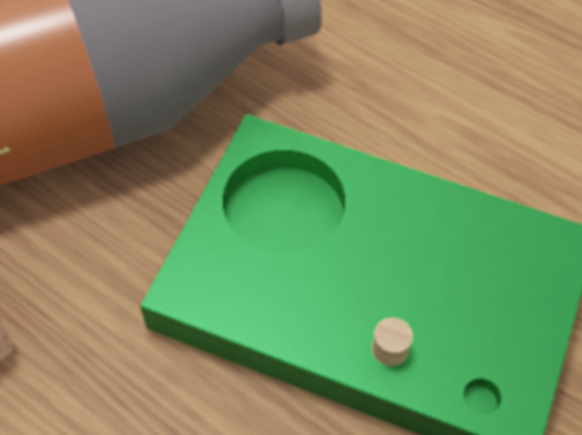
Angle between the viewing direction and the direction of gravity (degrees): 32
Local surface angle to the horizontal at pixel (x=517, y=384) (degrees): 0
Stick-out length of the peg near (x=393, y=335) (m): 0.009
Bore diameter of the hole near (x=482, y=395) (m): 0.010
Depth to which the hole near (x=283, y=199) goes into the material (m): 0.010
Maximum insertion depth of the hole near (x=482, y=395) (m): 0.006
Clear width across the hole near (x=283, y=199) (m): 0.039
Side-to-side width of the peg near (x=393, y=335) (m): 0.010
